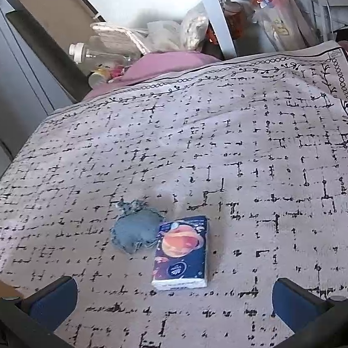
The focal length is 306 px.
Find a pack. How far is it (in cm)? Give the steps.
Location: (181, 258)
Edges: (155, 252), (206, 253)
Size in the image = sqrt((206 - 155)^2 + (253 - 252)^2) = 51 px
True size ≈ 5.1 cm
Distance = focal length * true size / size in the image = 306 * 5.1 / 51 = 30.6 cm
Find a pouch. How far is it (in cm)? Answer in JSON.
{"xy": [136, 232], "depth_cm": 33.9}
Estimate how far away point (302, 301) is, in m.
0.098
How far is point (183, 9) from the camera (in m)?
0.968
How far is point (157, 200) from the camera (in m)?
0.381
